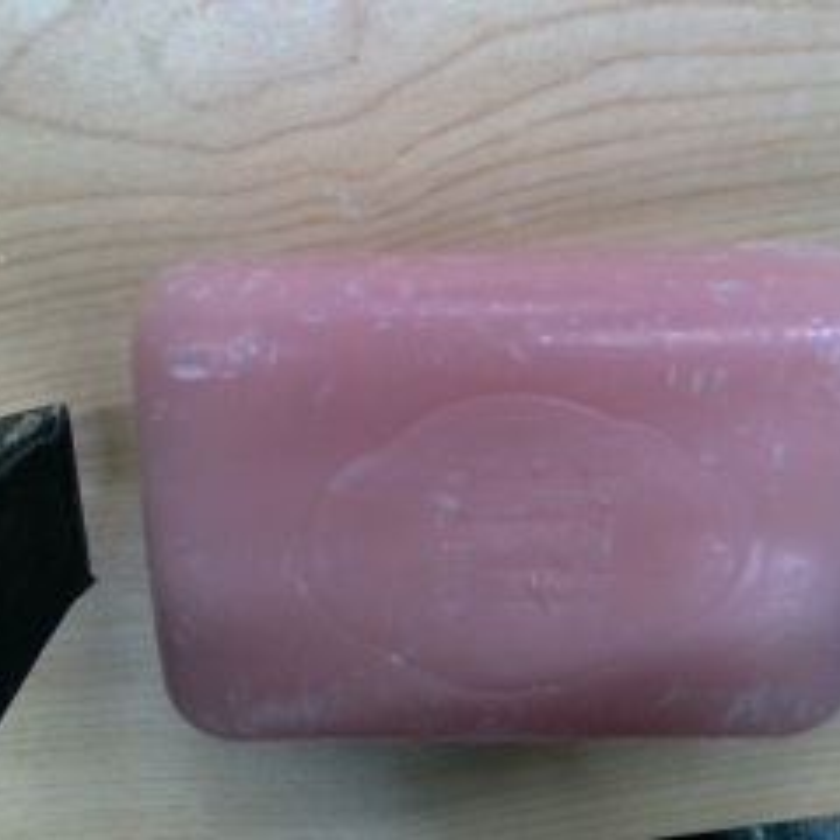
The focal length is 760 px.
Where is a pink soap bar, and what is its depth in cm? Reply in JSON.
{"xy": [523, 467], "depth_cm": 6.4}
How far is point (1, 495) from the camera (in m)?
0.073
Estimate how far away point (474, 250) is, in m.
0.094
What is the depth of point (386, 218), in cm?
9.3
